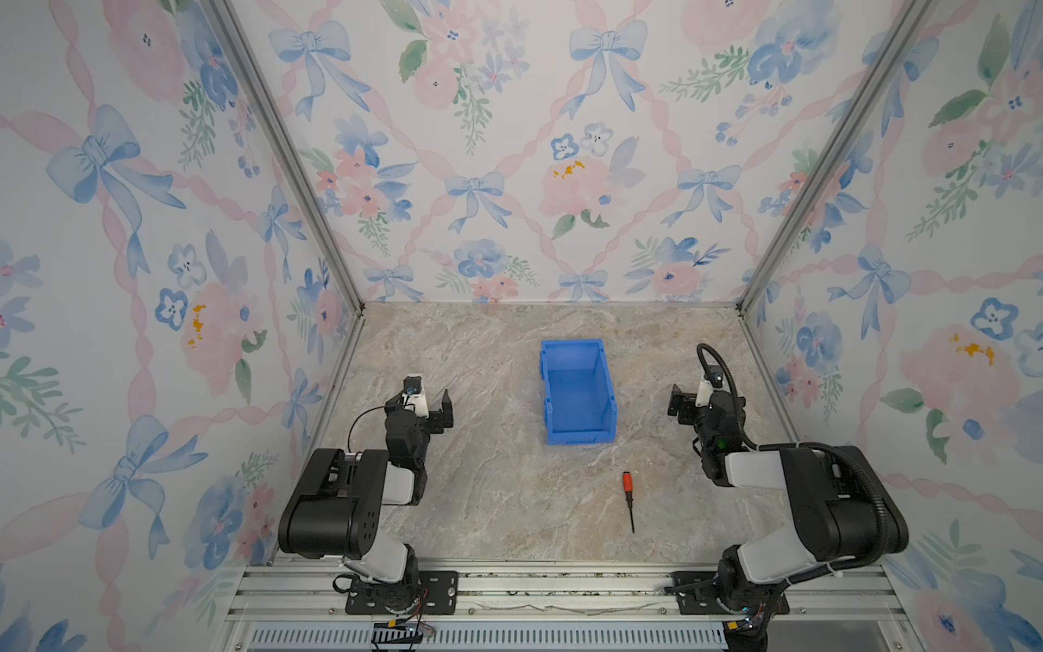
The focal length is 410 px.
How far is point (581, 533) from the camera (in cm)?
82.7
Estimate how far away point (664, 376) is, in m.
1.071
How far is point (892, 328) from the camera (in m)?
0.756
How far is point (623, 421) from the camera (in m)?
0.985
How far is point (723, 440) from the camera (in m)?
0.739
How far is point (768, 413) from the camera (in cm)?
100.1
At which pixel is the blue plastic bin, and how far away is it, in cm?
(579, 400), 101.4 cm
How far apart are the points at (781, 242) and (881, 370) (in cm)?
41.6
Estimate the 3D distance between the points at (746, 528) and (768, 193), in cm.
77.3
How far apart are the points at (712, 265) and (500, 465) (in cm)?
80.4
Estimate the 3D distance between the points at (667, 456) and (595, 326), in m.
0.412
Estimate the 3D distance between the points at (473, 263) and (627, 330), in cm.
48.0
